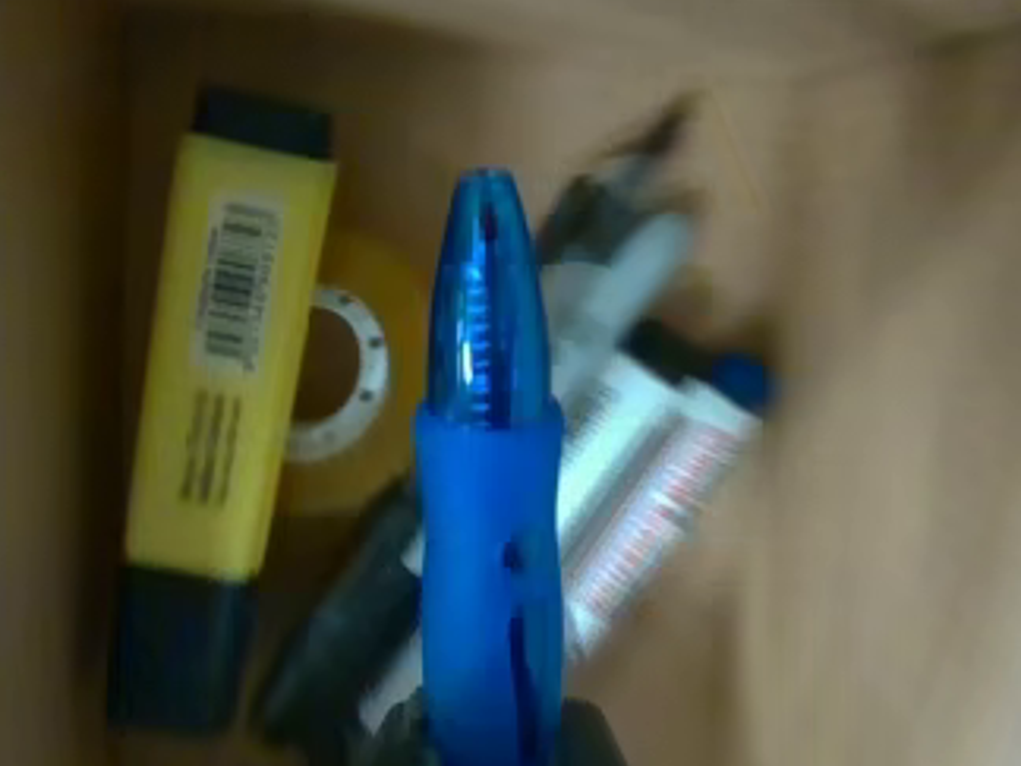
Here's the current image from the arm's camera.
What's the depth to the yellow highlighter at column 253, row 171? 0.164 meters.
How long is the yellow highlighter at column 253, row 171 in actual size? 0.114 meters.
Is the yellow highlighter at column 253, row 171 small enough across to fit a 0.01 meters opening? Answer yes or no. No.
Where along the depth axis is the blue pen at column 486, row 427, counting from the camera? 0.075 meters.
